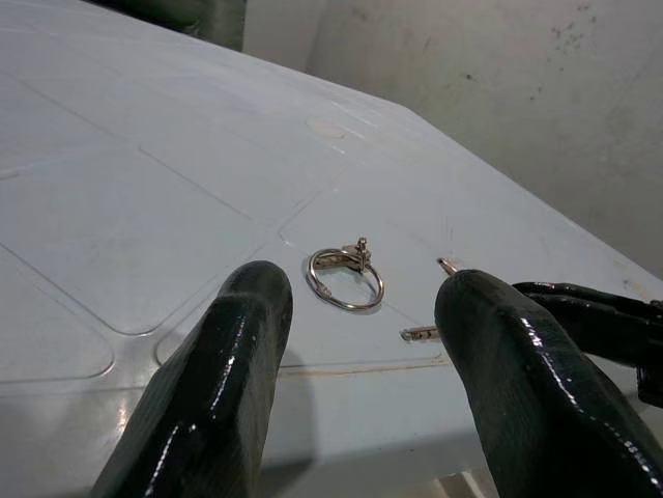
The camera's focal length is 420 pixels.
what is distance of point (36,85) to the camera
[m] 0.296 metres
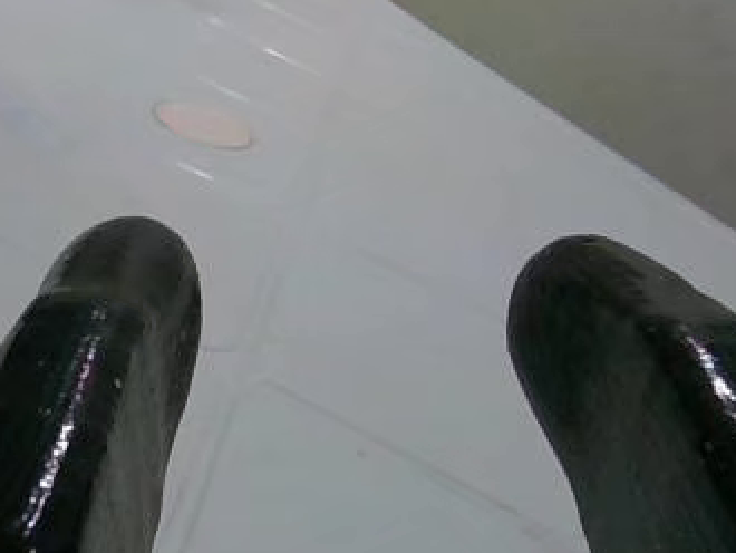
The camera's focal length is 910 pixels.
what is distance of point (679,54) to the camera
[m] 0.880 metres
